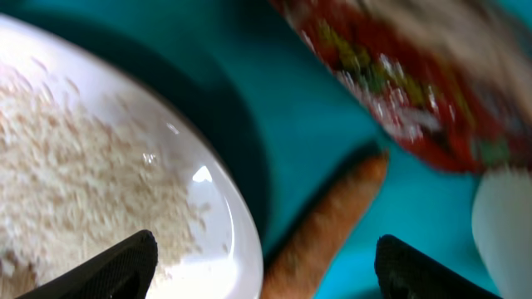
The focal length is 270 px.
- Pushing the red snack wrapper away from the carrot: left or right, camera view?
- Right.
- If the red snack wrapper slides right in the image, does the sideways gap between it and the carrot get smaller?
- No.
